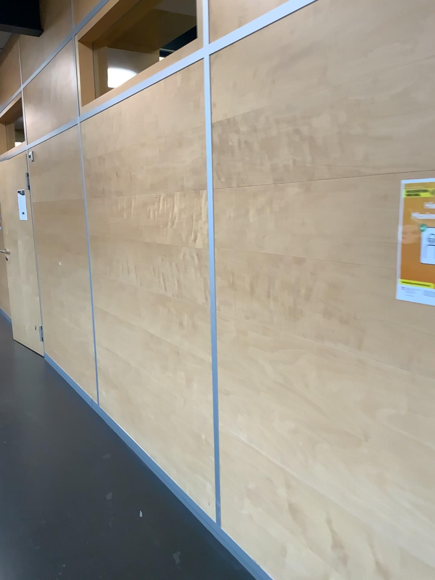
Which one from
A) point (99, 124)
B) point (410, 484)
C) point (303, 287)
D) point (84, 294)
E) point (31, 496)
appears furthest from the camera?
point (84, 294)

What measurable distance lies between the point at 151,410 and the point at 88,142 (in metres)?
1.80

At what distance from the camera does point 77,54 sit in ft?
10.1

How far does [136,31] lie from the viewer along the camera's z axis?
2961 mm

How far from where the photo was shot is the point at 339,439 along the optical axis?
146 centimetres

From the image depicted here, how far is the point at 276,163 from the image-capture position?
158cm

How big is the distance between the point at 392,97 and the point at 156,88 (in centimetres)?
139

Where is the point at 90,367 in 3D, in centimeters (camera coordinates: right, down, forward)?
(-96, 63, 365)

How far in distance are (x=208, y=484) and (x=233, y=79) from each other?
1.74 m

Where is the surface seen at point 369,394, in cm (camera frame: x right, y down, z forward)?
(43, 31, 134)

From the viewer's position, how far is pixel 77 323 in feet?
12.6

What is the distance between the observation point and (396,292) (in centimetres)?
122

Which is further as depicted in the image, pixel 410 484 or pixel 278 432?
pixel 278 432

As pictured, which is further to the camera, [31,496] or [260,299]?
[31,496]

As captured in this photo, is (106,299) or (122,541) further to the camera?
(106,299)

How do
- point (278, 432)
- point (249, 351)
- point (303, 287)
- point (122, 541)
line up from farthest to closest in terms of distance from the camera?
point (122, 541) → point (249, 351) → point (278, 432) → point (303, 287)

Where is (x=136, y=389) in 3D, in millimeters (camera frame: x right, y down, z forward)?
(-486, 640, 2898)

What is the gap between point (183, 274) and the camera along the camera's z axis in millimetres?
2213

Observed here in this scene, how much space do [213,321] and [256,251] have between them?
457mm

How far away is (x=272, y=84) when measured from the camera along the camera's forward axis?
1560mm

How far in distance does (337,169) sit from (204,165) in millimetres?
741

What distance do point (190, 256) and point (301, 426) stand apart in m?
0.90

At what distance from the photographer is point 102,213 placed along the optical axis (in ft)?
10.2
